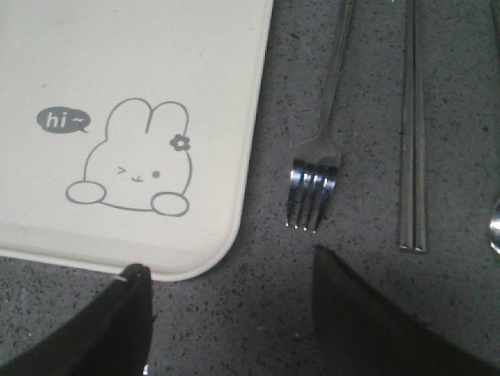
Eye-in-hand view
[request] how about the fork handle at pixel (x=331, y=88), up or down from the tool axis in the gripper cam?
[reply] Head up to aim at the fork handle at pixel (x=331, y=88).
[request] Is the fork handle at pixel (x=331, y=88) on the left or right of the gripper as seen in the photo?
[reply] I'd say right.
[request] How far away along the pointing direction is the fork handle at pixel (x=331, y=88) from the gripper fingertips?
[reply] 15.8 cm in the pointing direction.
